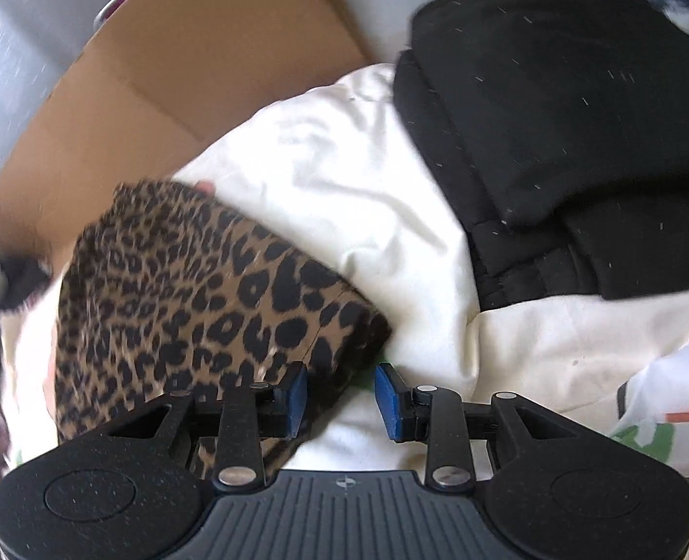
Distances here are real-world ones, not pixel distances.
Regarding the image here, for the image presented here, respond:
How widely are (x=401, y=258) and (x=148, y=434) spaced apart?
144 millimetres

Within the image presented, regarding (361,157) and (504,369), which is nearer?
(504,369)

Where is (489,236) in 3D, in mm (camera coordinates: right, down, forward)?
(66, -20, 153)

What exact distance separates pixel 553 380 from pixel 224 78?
38.7 cm

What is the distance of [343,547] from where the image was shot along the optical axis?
1.61 inches

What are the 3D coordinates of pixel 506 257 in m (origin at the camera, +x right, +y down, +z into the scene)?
(0.072, -0.010, 0.147)

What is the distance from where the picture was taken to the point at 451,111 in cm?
18.7

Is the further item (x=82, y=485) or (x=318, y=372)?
(x=318, y=372)

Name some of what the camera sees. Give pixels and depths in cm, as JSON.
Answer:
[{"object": "brown cardboard sheet", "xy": [180, 59], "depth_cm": 29.0}, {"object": "leopard garment", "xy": [195, 295], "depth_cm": 23.7}, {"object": "folded black garment", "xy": [571, 123], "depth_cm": 13.2}]

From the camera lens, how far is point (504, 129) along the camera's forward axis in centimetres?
15.5

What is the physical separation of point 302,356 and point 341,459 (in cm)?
5.2

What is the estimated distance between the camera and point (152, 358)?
0.768ft

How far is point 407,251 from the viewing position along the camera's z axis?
181 millimetres

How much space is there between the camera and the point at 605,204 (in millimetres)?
117

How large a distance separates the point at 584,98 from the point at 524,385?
0.144 meters

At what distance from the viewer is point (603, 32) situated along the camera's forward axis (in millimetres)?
146

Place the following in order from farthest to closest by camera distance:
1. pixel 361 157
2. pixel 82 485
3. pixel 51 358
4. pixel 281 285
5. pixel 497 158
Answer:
pixel 51 358, pixel 361 157, pixel 281 285, pixel 497 158, pixel 82 485

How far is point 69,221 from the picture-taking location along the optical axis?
536mm
